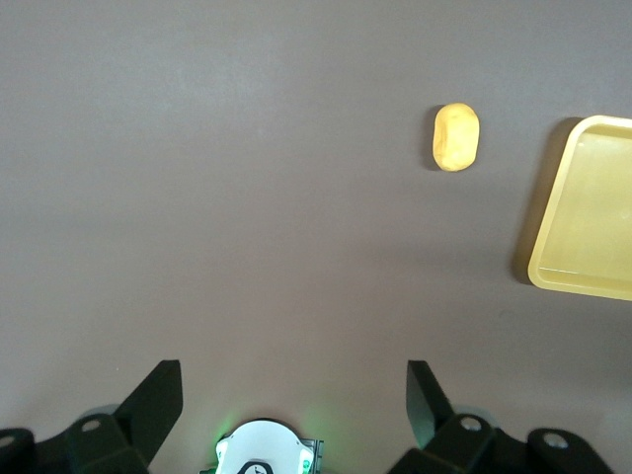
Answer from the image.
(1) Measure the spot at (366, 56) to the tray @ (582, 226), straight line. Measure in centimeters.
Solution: Estimated: 42 cm.
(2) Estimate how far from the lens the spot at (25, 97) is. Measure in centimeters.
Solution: 58 cm or so.
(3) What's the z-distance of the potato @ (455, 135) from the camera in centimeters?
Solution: 53 cm, roughly.
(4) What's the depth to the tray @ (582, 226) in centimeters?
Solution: 59 cm or so.
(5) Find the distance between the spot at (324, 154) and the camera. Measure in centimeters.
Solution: That's 58 cm.
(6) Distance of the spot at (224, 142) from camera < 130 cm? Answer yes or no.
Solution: Yes.
